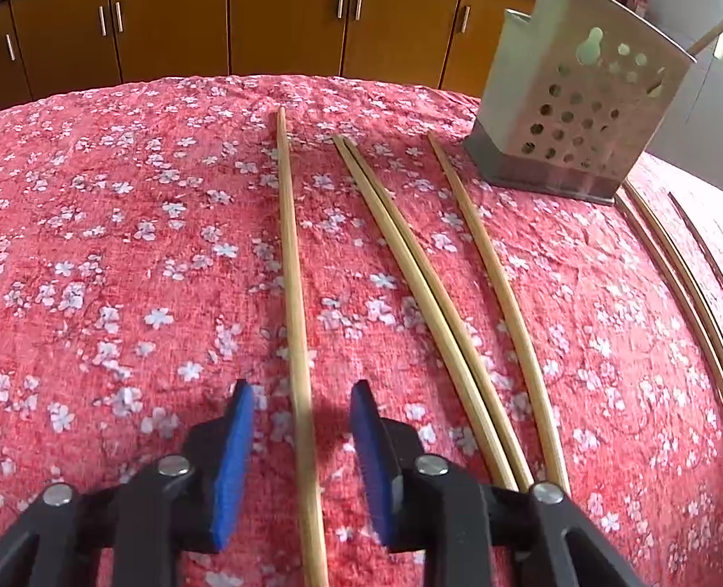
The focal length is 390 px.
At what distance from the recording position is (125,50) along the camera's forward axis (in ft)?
3.003

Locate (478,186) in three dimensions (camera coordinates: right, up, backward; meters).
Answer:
(0.075, 0.066, -0.231)

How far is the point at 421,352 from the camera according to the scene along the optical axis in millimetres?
150

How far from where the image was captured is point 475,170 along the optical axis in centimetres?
24.3

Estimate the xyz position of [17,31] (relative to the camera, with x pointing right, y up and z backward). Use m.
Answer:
(-1.083, 0.899, -0.676)

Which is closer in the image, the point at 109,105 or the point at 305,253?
the point at 305,253

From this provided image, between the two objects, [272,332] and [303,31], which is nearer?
[272,332]

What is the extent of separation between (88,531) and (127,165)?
204mm

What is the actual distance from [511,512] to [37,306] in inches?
7.28

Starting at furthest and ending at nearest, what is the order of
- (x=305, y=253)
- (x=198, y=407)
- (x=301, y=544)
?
1. (x=305, y=253)
2. (x=198, y=407)
3. (x=301, y=544)

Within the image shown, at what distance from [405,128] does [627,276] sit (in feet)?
0.596

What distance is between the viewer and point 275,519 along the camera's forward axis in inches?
4.03

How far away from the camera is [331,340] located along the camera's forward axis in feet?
0.477

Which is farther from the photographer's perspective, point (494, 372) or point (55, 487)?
point (494, 372)

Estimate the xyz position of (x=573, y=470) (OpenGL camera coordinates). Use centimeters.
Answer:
(8.7, -6.8, -12.8)

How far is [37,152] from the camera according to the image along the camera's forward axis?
188mm

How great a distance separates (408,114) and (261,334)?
0.213 meters

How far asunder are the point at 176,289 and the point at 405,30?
4.378ft

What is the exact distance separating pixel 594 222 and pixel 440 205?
0.415 ft

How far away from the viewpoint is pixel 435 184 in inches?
8.78

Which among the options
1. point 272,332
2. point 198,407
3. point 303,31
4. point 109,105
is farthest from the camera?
point 303,31

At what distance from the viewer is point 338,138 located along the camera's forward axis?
0.233 m

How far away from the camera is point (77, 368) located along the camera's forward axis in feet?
0.379
